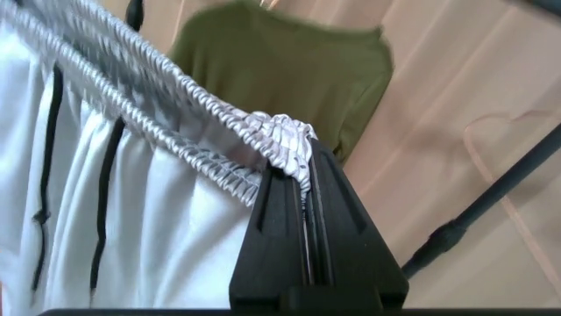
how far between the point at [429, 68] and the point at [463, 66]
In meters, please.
0.059 m.
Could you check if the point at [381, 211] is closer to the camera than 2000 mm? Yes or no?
Yes.
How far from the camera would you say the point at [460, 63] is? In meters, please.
0.566 m.
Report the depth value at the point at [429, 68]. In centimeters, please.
59.1 cm.
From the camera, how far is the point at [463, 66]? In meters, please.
0.566 m.
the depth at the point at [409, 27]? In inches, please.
22.1 in.
